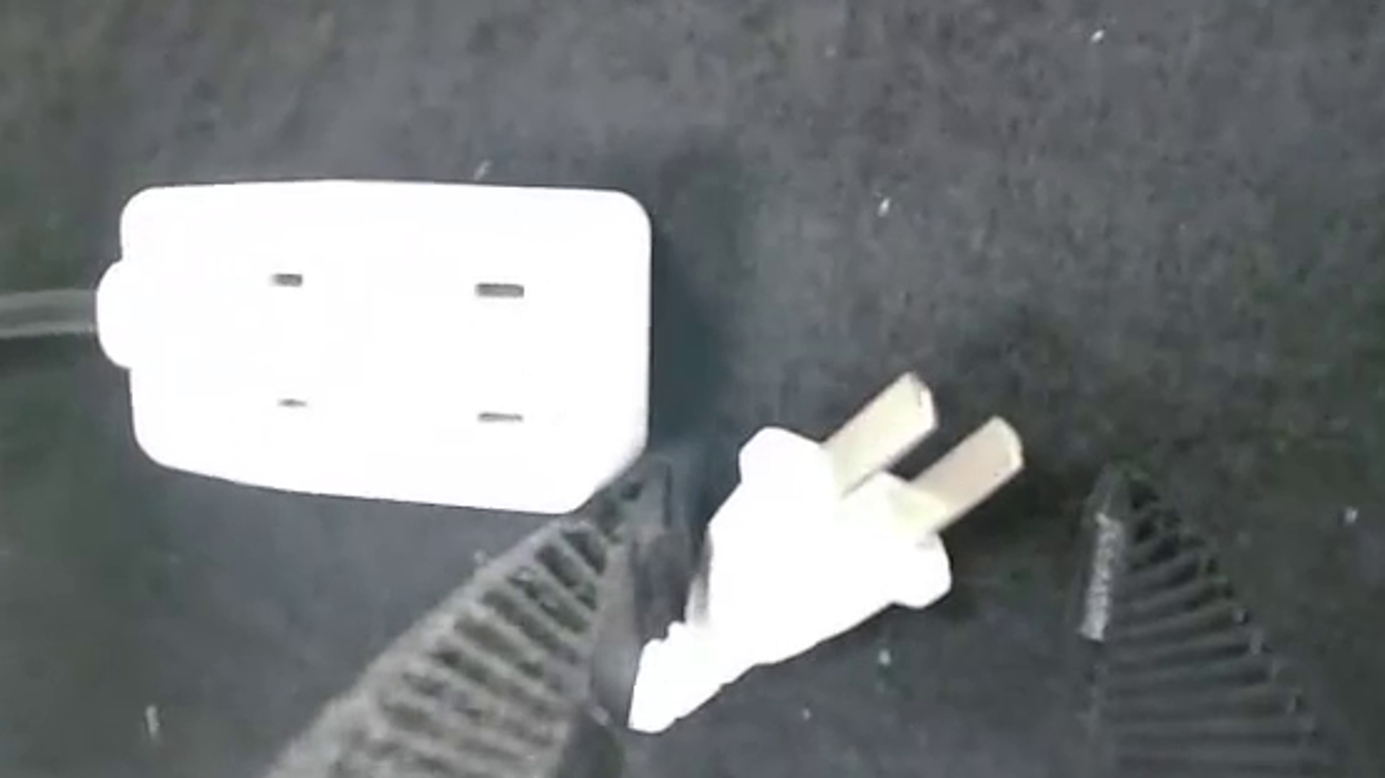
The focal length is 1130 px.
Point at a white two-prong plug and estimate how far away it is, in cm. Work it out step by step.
Pixel: (832, 532)
Opposite edges: (755, 436), (847, 629)
Span in pixels = sqrt((847 - 755)**2 + (629 - 436)**2) = 214 px
Real span ~ 2.2 cm
Distance from the camera = focal length * real span / span in pixels = 1130 * 2.2 / 214 = 11.6 cm
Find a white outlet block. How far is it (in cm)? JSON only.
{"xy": [380, 345], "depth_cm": 10.4}
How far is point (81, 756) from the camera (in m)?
0.140
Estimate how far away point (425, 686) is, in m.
0.093
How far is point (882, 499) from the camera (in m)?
0.114
